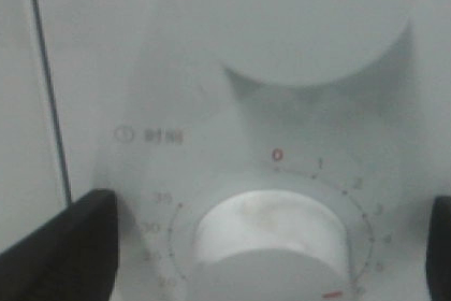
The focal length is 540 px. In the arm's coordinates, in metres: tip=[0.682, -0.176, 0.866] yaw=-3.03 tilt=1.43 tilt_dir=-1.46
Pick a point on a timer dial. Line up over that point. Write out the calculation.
Timer dial: pixel (266, 267)
Going straight down, the gripper lands at: (280, 231)
Error right in the image ≈ -0.002 m
Error up in the image ≈ -0.011 m
Image right, in the arm's axes = (cos(yaw), sin(yaw)) = (cos(-3.03), sin(-3.03)) = (-0.994, -0.111)
Image up, in the arm's axes = (-sin(yaw), cos(yaw)) = (0.111, -0.994)
Move = error right × image right + error up × image up = -0.002 × (-0.994, -0.111) + (-0.011) × (0.111, -0.994) = (0.001, 0.011) m
New position = tip + move = (0.682, -0.176) + (0.001, 0.011) = (0.683, -0.165) m
Distance to move = √(0.001² + 0.011²) = 0.011 m
Lined up before the move (within 0.02 m)? 0.011 < 0.02, so yes
